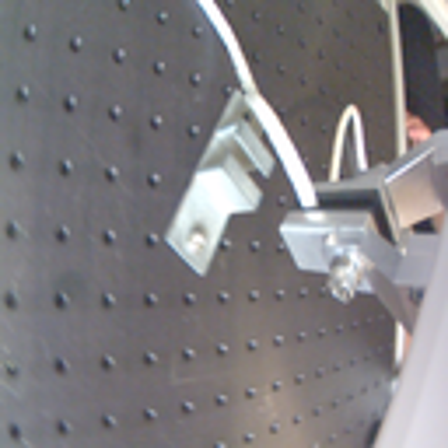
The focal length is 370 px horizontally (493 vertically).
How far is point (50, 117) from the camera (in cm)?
16.5
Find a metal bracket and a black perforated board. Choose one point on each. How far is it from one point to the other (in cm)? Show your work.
Metal bracket: pixel (222, 187), depth ≈ 20.7 cm
Black perforated board: pixel (110, 110), depth ≈ 18.5 cm
Offset in the image plane ≈ 6.6 cm
Depth offset = 20.7 − 18.5 = 2.2 cm
Distance = √(offset in the image plane² + depth offset²) = √(6.6² + 2.2²) = 7.0 cm
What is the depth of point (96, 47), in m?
0.18
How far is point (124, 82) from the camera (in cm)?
18.9
